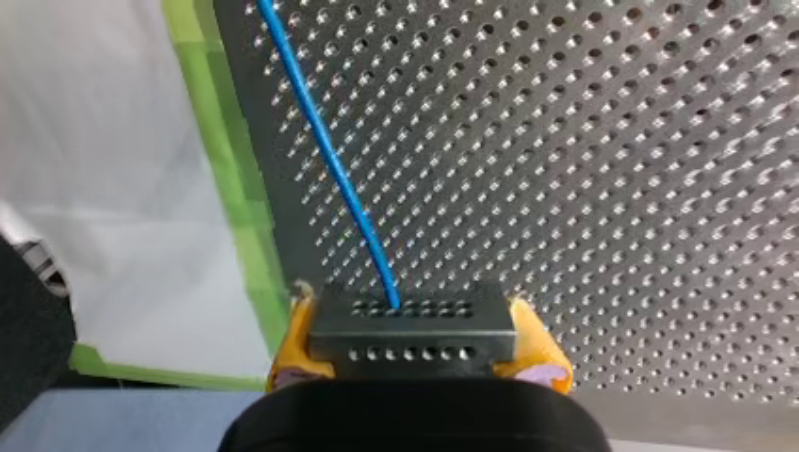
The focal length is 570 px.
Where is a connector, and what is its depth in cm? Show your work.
Location: (411, 317)
Edge pixels: (311, 329), (513, 329)
Apparent size = 513 - 311 = 202 px
True size ≈ 4.1 cm
Distance from the camera = focal length * true size / apparent size = 570 * 4.1 / 202 = 11.6 cm
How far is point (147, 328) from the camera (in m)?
0.611
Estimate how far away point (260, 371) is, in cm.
59.8
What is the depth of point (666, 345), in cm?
43.2
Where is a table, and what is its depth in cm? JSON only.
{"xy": [611, 189], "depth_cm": 37.2}
